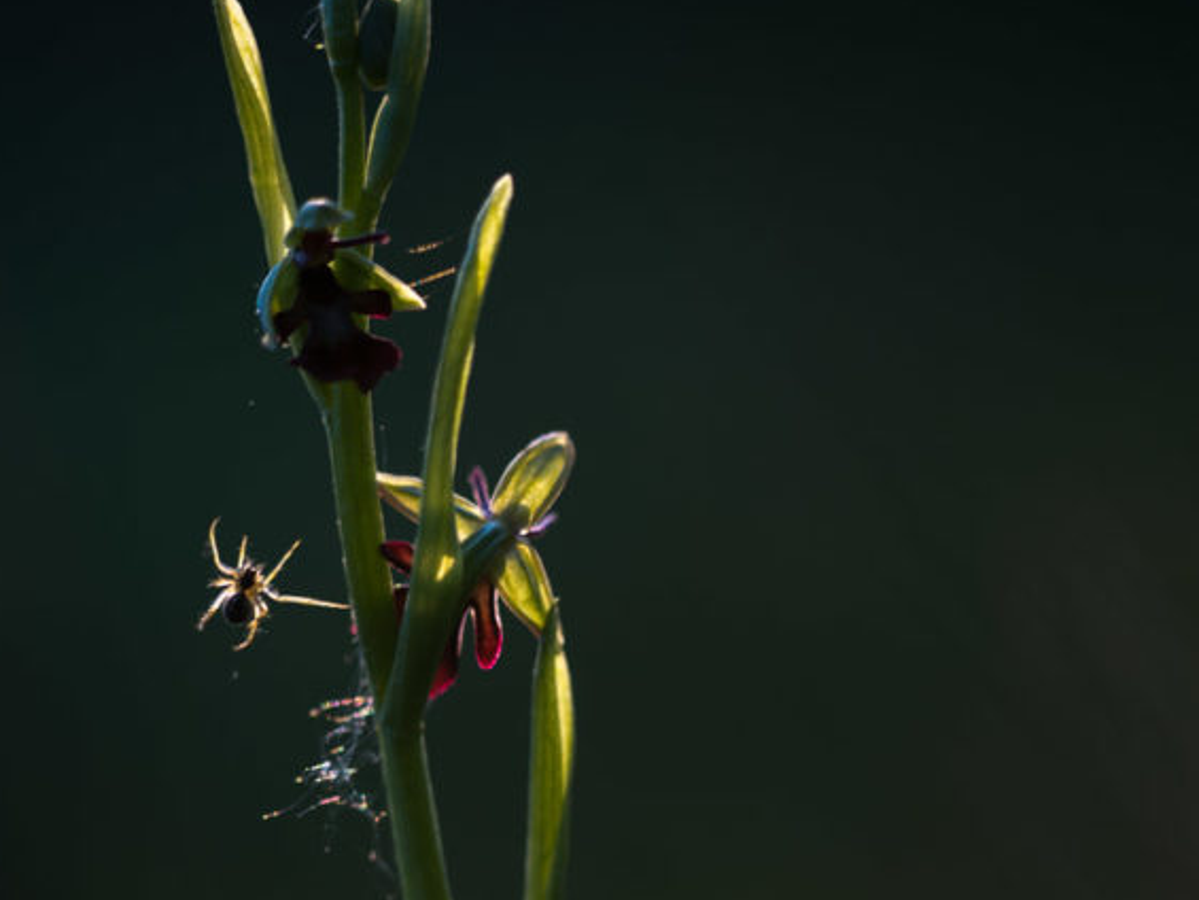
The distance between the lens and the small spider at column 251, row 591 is 138 mm.
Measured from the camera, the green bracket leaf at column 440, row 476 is 114 mm away.
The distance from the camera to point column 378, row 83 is 118 mm.
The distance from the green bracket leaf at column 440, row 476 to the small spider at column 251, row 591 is 27 mm.
